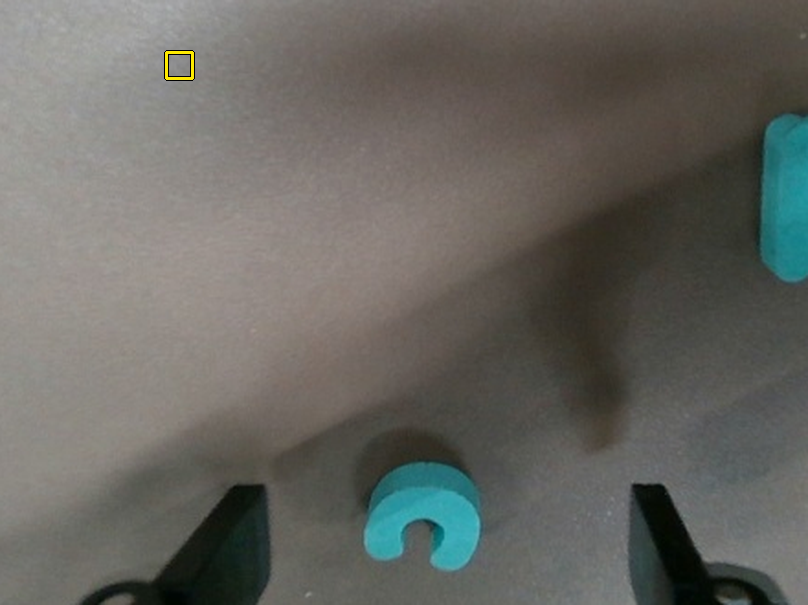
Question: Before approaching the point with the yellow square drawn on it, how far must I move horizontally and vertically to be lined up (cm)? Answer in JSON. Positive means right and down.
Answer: {"right_cm": -4.4, "down_cm": -9.6}

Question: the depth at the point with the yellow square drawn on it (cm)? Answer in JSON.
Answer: {"value_cm": 12.3}

